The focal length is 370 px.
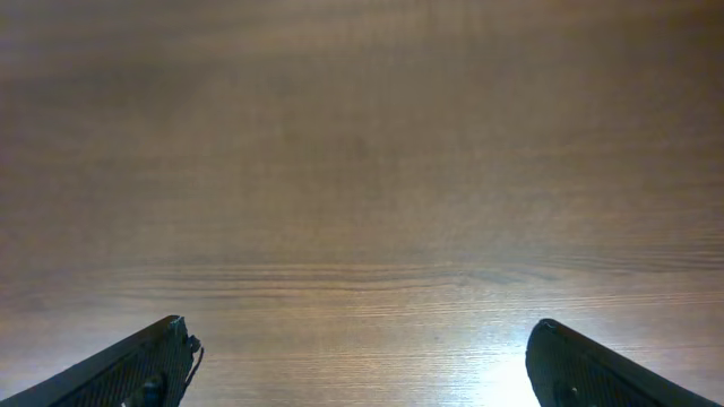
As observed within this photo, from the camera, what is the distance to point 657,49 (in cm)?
39.6

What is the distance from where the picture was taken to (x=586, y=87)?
39.9cm

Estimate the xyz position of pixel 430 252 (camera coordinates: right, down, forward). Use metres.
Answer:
(0.078, 0.055, 0.398)

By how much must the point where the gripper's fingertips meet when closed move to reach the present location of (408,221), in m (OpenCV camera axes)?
(0.055, -0.014, 0.306)

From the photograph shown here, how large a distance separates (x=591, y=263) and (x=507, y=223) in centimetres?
9.7

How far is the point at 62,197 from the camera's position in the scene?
427mm

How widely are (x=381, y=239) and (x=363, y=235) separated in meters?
0.020

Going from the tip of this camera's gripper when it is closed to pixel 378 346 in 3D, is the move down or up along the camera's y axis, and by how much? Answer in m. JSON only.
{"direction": "down", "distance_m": 0.121}

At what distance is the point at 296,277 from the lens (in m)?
0.405

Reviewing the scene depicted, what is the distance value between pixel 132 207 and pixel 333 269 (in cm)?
24.3

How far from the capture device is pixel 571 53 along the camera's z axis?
1.318ft

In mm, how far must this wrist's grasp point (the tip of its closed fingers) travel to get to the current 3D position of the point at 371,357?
329

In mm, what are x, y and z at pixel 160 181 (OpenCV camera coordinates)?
(-229, -24, 421)

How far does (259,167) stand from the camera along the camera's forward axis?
41.5 centimetres

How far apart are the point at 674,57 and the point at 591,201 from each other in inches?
7.22

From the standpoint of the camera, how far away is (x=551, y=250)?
39.0 cm

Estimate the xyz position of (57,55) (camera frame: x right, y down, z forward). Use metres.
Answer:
(-0.363, -0.176, 0.438)

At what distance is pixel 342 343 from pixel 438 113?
0.273m

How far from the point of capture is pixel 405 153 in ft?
1.332

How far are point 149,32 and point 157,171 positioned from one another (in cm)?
16.8

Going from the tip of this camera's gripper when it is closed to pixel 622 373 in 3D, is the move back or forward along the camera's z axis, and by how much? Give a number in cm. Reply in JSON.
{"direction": "back", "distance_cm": 3.1}

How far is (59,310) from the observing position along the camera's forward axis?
0.419m

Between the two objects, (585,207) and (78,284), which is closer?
(585,207)

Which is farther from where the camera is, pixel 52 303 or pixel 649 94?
pixel 52 303
